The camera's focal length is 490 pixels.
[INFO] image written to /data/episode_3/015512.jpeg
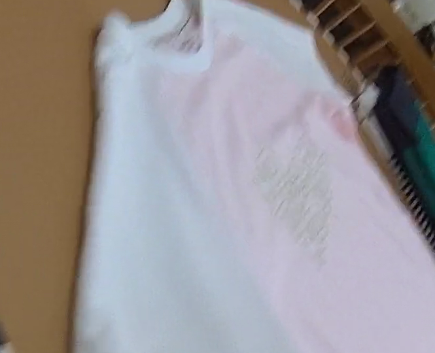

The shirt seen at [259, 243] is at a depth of 31.7 centimetres.
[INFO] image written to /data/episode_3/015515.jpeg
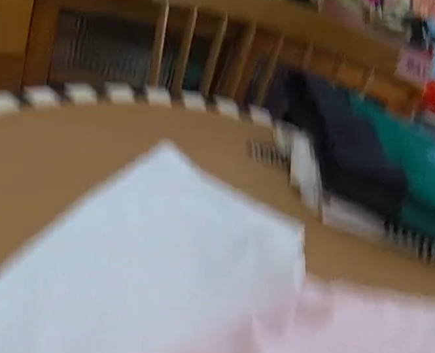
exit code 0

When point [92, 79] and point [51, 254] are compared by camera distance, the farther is point [92, 79].
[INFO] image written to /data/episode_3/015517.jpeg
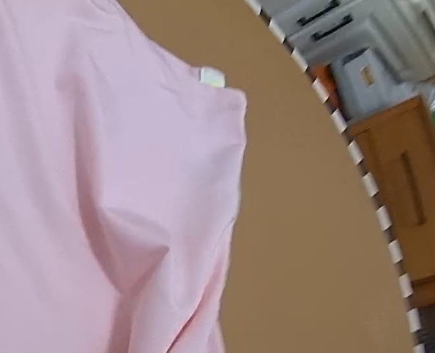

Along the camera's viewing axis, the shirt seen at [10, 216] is 17.6 centimetres out.
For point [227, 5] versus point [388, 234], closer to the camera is point [227, 5].
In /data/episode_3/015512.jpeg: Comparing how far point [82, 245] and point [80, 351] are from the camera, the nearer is point [80, 351].
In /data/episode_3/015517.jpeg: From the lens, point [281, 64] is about 50.4 centimetres away.
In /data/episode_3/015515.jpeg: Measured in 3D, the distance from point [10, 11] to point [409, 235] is 67.5 centimetres.
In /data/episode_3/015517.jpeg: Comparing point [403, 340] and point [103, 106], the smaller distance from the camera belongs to point [103, 106].
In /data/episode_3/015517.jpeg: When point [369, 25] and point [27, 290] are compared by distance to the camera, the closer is point [27, 290].
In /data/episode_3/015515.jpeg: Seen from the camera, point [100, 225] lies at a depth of 31.2 centimetres.
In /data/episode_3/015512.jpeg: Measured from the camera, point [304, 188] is 41.0 centimetres away.
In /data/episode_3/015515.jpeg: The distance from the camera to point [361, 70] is 87.9 centimetres.
